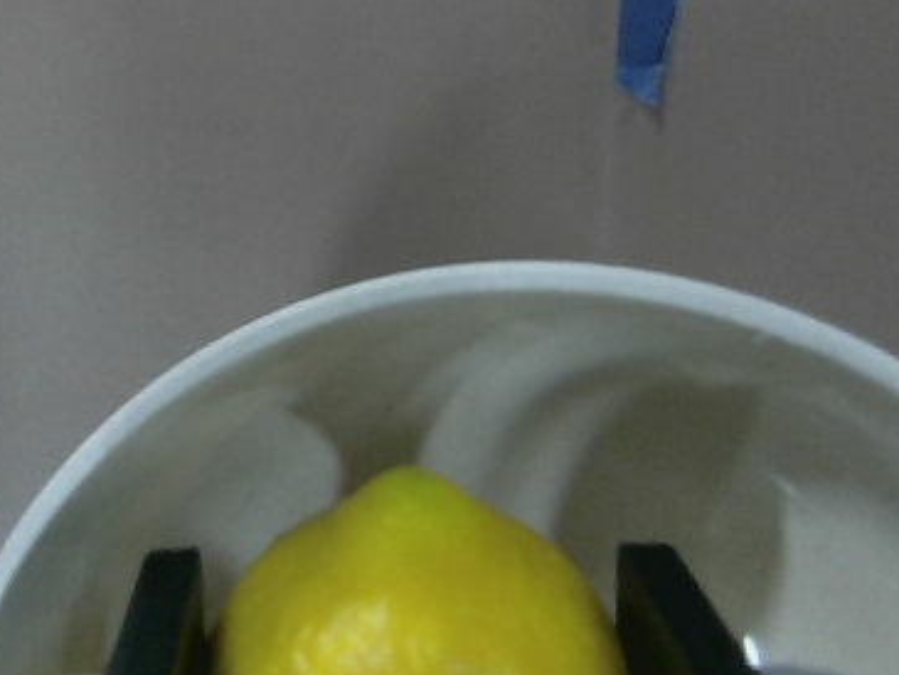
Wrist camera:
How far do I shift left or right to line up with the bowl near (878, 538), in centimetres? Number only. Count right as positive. 7.8
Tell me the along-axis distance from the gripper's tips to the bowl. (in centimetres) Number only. 2.5
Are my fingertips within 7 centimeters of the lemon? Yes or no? Yes
